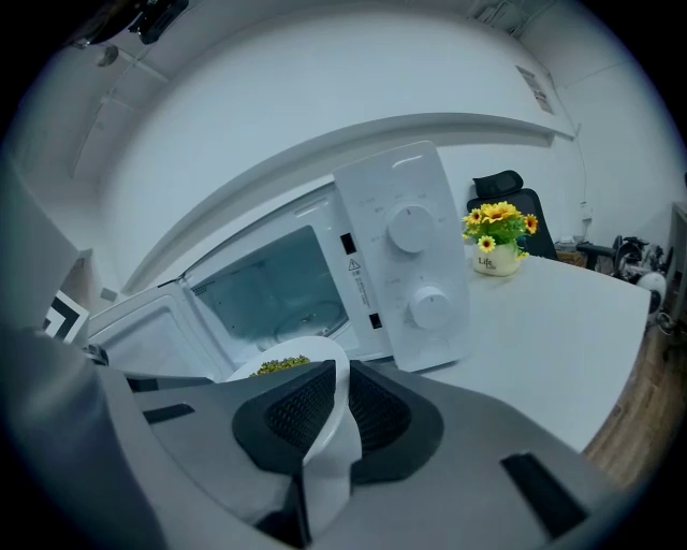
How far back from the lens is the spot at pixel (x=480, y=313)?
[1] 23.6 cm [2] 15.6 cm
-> 1
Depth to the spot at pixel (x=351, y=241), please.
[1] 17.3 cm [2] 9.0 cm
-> 1
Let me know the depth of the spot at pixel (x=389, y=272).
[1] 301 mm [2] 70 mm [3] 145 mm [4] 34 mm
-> 3
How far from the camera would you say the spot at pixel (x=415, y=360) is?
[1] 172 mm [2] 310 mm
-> 1
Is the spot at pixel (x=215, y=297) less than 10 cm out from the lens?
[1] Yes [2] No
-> 2
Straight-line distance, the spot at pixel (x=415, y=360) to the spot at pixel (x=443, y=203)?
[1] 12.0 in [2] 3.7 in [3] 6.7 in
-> 3
